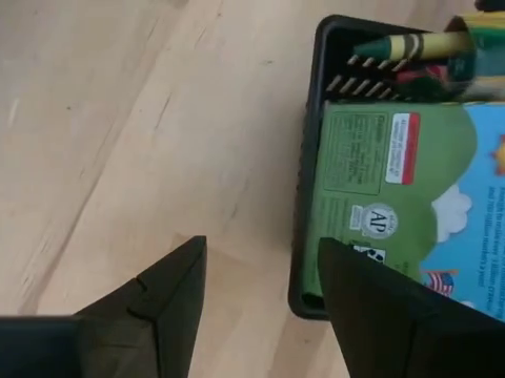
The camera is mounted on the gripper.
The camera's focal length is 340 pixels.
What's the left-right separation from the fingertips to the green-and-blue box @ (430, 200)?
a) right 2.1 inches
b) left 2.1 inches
a
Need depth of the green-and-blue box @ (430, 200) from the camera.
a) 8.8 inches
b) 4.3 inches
b
